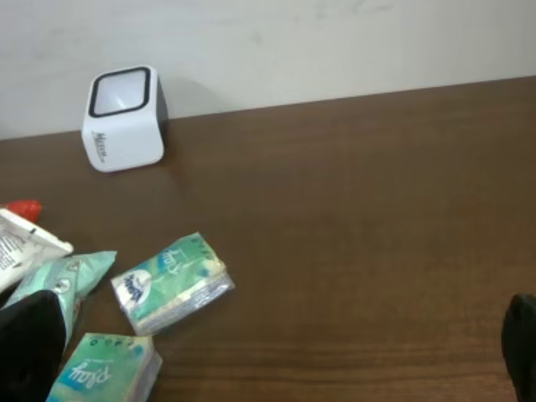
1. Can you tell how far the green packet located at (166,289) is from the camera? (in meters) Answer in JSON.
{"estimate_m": 0.312}
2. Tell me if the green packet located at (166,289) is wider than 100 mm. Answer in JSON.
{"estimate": false}
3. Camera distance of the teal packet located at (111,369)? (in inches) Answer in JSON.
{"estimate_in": 10.3}
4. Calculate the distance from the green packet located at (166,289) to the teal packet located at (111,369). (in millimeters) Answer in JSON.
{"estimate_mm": 63}
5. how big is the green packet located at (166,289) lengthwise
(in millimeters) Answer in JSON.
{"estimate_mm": 71}
